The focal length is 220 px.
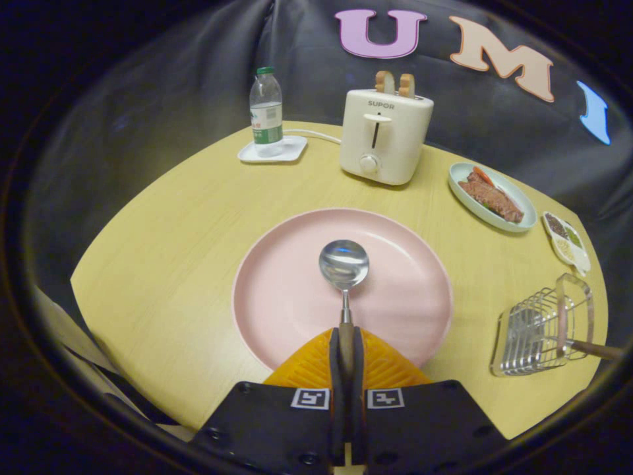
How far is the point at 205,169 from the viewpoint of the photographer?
17.08 inches

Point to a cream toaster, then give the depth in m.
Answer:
(385, 138), 0.274 m

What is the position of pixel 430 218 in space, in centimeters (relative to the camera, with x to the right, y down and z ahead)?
(17.0, -3.4, 29.3)

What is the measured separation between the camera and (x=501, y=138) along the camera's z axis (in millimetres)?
375

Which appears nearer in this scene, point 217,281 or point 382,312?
point 382,312

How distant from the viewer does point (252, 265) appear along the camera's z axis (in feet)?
0.71

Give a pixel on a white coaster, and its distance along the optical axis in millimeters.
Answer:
(273, 150), 424 millimeters

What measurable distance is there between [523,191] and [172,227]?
0.79 meters

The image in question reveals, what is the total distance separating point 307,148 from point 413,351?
482 mm

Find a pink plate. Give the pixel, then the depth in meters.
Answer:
(293,310), 0.201 meters

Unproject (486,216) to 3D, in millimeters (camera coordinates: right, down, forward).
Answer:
(262, -43, 258)

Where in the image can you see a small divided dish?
(566, 243)

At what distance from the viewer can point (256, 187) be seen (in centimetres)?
36.5

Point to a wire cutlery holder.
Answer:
(540, 326)

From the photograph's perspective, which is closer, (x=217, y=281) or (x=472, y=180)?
(x=217, y=281)

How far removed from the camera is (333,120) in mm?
651

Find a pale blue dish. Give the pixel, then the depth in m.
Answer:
(490,196), 0.267 m

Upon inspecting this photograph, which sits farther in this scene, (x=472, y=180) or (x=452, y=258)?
(x=472, y=180)

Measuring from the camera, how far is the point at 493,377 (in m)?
0.12

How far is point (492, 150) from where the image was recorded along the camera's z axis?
42.6 cm

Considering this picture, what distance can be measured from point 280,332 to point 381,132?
31.6 centimetres

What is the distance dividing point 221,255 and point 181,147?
0.67m

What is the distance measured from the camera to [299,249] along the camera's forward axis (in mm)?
248
